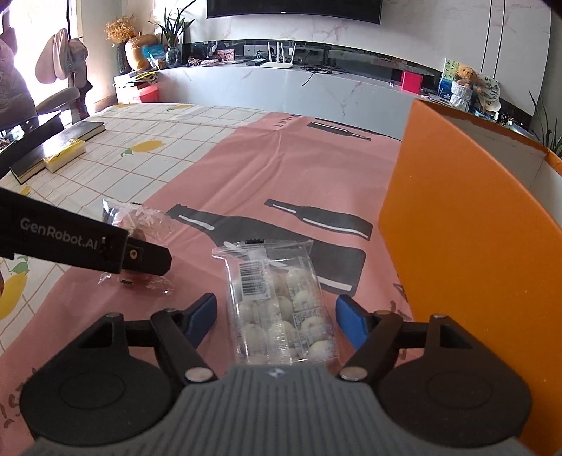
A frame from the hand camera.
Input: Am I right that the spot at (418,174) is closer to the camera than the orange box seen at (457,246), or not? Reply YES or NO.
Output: NO
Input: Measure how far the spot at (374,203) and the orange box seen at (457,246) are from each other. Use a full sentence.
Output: In the real scene, the spot at (374,203) and the orange box seen at (457,246) are separated by 142 mm, point to point.
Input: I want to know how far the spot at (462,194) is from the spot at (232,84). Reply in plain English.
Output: Straight-line distance, the spot at (462,194) to the spot at (232,84): 1809 mm.
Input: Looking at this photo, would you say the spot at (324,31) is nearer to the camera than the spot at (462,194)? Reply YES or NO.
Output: NO
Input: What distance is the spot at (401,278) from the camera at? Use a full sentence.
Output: The range from the camera to the spot at (401,278) is 173 mm.
